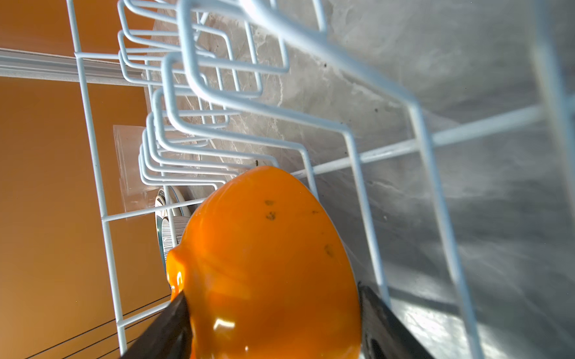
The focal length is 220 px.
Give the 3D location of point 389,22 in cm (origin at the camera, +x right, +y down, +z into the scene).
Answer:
(4.4, -6.4, 9.5)

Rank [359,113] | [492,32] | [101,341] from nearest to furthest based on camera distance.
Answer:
[492,32]
[359,113]
[101,341]

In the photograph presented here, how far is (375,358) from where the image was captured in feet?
0.271

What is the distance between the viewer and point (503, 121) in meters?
0.075

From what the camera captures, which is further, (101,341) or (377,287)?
(101,341)

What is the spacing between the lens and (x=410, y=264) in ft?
0.342

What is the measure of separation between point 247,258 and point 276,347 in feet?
0.097

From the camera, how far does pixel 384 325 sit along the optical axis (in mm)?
73

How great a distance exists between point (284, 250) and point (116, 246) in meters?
0.690

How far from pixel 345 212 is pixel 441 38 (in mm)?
84

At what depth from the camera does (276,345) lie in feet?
0.253

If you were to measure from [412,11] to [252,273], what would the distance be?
11.4 cm

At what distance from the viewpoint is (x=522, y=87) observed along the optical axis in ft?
0.231

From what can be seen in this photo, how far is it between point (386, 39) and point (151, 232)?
0.716 metres

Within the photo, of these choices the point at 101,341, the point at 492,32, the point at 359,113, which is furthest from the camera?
the point at 101,341

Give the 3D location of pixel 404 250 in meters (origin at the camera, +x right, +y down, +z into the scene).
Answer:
(0.054, 0.031, 0.105)

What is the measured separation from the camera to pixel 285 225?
89 millimetres

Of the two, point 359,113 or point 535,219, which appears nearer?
point 535,219

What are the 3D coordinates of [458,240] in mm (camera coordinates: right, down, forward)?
(66, 22, 89)

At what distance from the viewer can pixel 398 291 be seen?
0.111 metres

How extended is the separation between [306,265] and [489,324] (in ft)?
0.229

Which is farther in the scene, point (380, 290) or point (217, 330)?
point (380, 290)

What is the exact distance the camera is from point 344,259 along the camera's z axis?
0.091 m
